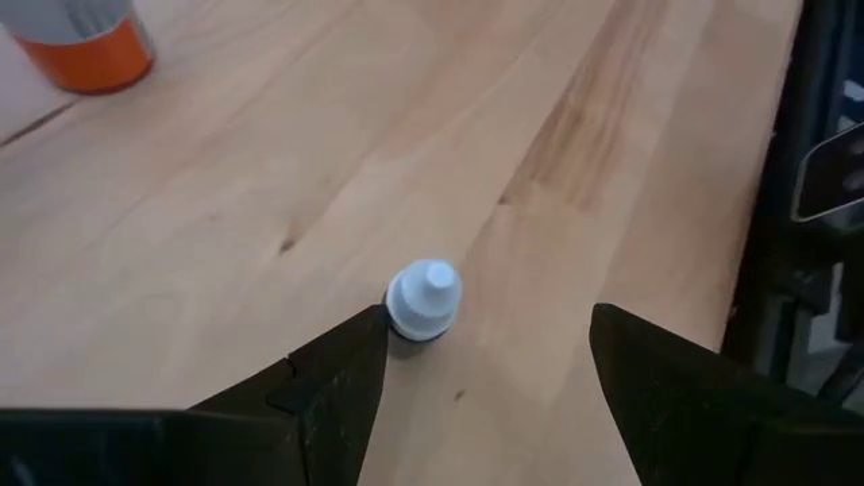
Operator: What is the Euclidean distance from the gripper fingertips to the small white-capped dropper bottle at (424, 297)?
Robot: 1.5cm.
